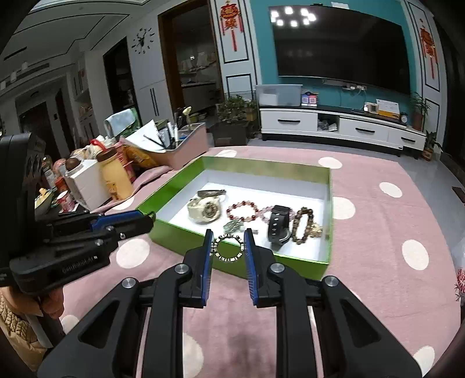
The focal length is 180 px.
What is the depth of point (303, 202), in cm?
32.5
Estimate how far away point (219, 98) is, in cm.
374.2
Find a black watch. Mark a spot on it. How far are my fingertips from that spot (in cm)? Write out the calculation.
Where the fingertips would meet: pixel (231, 238), depth: about 12.9 cm
Black watch: pixel (278, 226), depth: about 21.6 cm
Forward = object depth - fingertip depth = 21.6 - 12.9 = 8.7 cm
Right of the fingertips: about 6.0 cm
Down from the fingertips: about 1.0 cm
Total distance = sqrt(forward^2 + right^2 + down^2) = sqrt(8.7^2 + 6.0^2 + 1.0^2) = 10.6 cm
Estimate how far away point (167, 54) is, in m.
2.010
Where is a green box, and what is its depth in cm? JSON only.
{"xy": [175, 238], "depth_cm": 23.3}
